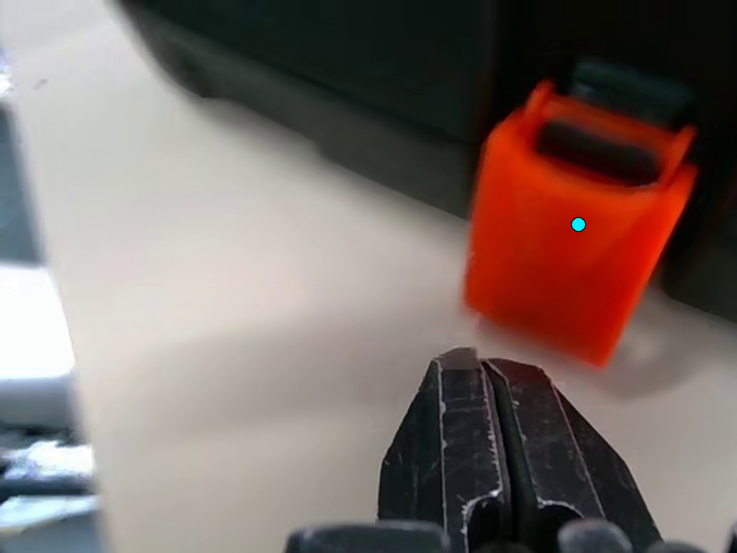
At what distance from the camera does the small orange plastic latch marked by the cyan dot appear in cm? 7.9 centimeters
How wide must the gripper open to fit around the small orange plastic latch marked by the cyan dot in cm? 2.8 centimeters
